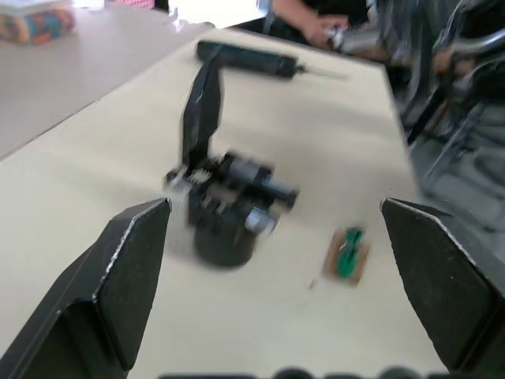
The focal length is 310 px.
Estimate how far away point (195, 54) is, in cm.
54.8
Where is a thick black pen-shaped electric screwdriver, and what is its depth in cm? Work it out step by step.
Position in the image: (278, 65)
Edge pixels: (269, 74), (273, 52)
Size in pixels = √((273 − 269)² + (74 − 52)²) = 22 px
Real size ≈ 3.5 cm
Distance = focal length × real size / size in pixels = 310 × 3.5 / 22 = 49.3 cm
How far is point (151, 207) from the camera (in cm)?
8.7
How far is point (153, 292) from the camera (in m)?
0.08
